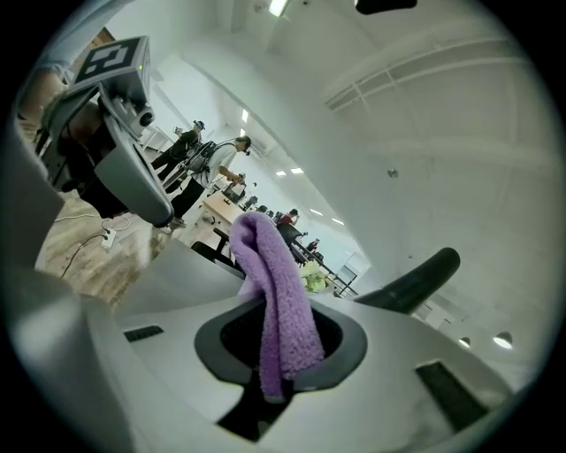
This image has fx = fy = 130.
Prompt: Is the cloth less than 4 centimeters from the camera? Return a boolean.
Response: False

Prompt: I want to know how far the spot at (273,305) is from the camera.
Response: 7.2 centimeters

